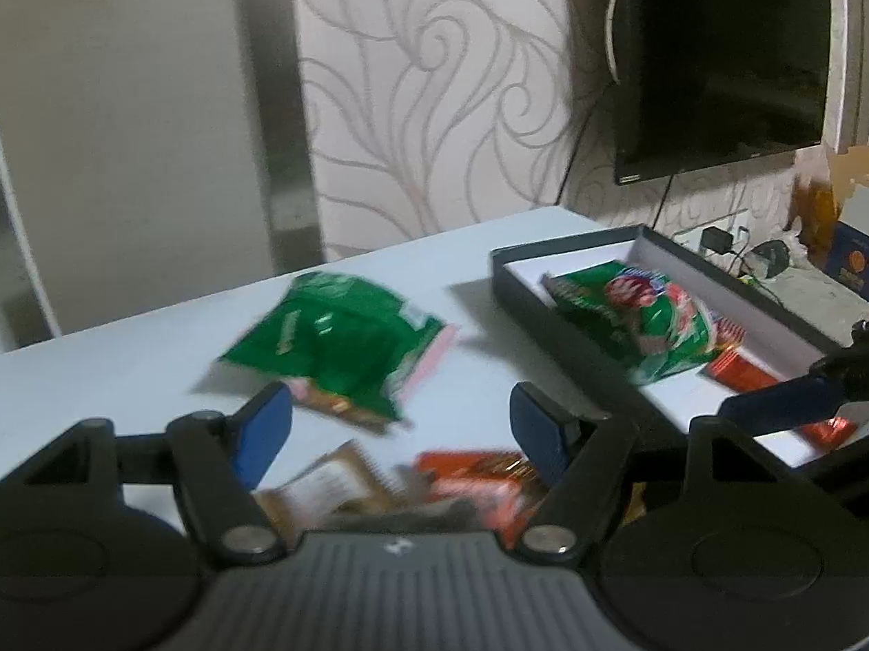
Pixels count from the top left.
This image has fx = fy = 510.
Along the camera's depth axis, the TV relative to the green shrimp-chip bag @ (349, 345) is farther.
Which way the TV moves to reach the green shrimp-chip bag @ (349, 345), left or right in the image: left.
